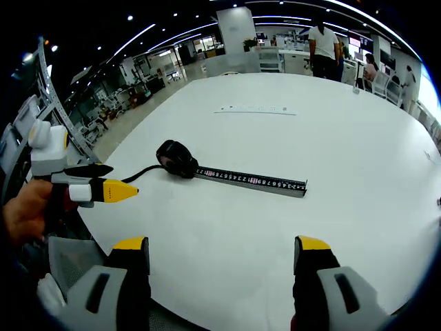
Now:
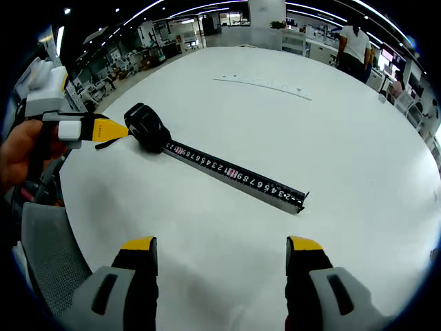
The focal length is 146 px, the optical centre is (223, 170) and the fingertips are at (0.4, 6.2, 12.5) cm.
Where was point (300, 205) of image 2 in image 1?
[304, 190]
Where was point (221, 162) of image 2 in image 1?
[244, 175]
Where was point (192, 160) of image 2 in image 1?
[222, 178]
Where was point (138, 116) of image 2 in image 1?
[174, 151]
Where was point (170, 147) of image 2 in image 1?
[200, 172]
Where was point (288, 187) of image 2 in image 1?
[293, 181]
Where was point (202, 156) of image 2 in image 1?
[229, 173]
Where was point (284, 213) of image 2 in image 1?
[292, 198]
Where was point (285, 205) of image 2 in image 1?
[293, 193]
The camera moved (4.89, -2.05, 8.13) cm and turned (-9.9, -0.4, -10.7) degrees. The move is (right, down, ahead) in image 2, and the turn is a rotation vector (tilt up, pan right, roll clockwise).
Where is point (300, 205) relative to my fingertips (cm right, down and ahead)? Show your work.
In image 1: (304, 190)
Lens distortion: too large to triangulate
Depth by eye ≈ 15.7 cm
Right of the camera ≈ 9.4 cm
Down from the camera ≈ 4.4 cm
Offset = (right, down, depth) - fingertips = (9.4, 4.4, 15.7) - (0.4, 6.2, 12.5) = (9.0, -1.8, 3.2) cm
Between the fingers? no
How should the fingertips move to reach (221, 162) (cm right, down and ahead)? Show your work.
In image 1: (244, 175)
Lens distortion: small
Without the rotation = (244, 175) rotated by (9.9, 0.4, 10.7) degrees = (246, 154)
Parallax in x = 246 - 221 = 25 px
Pixels from centre = 246 - 223 = 23 px
Depth = (focal length × move right - pixels from centre × move ahead) / parallax = (146 × 4.89 - 23 × 8.13) / 25 = (713.94 - 186.99) / 25 = 526.95 / 25 = 21.1 cm
Right of the camera = (x - centre x) × depth / focal length = (221 - 223) × 21.1 / 146 = -0.3 cm
Down from the camera = (y - centre y) × depth / focal length = (162 - 170) × 21.1 / 146 = -1.2 cm
Offset = (right, down, depth) - fingertips = (-0.3, -1.2, 21.1) - (0.4, 6.2, 12.5) = (-0.7, -7.4, 8.6) cm
Between the fingers? no
